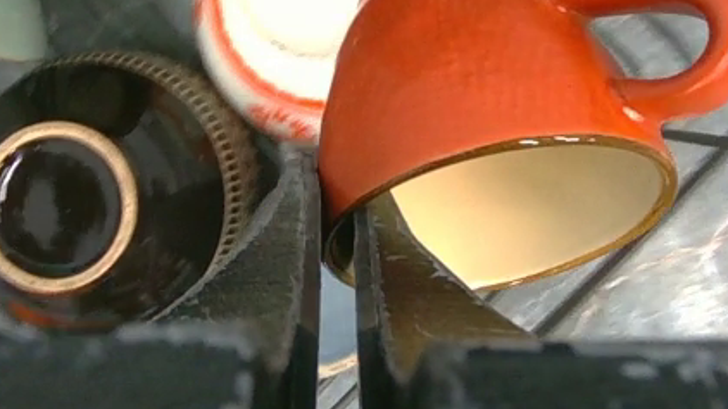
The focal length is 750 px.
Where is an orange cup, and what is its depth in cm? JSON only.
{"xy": [490, 123], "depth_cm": 11.3}
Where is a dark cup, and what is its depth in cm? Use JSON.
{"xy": [106, 192], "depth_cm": 23.4}
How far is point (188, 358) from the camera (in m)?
0.03
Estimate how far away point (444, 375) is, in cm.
3.4
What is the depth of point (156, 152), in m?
0.25
